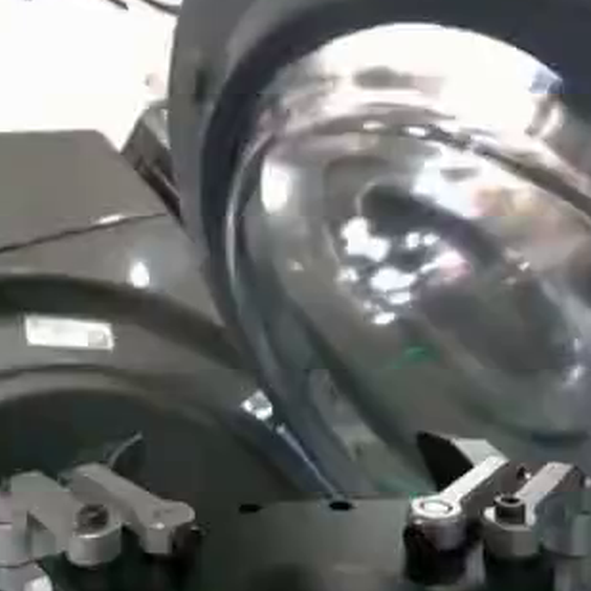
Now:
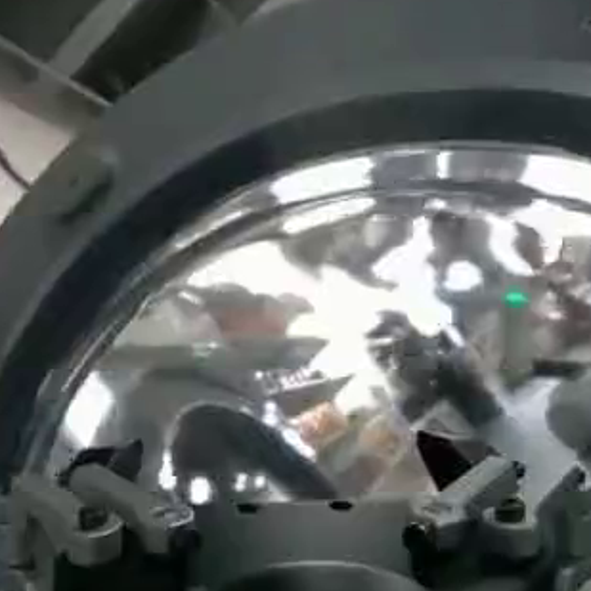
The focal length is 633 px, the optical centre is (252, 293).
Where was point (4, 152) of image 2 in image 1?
out of view
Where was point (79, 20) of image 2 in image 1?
out of view
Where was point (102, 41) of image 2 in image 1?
out of view
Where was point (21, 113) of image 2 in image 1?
out of view
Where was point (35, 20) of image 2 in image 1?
out of view
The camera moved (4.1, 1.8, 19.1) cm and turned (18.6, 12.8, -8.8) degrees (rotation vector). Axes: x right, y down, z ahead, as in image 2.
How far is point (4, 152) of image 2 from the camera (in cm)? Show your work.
Match in image 1: out of view, so can't triangulate
Estimated depth ~ 282.4 cm
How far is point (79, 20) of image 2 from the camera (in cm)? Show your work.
Match in image 1: out of view, so can't triangulate
Estimated depth ~ 376.4 cm
